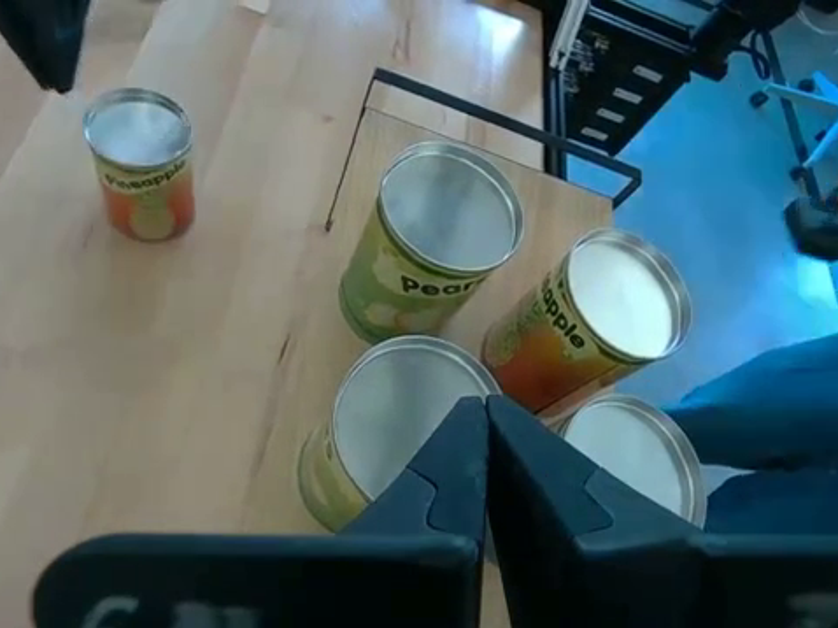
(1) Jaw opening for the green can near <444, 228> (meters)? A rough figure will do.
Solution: Best guess: 0.06 metres.
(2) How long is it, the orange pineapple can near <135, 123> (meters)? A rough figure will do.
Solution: My estimate is 0.11 metres.
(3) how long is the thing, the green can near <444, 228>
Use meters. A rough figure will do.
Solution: I'd put the green can near <444, 228> at 0.11 metres.
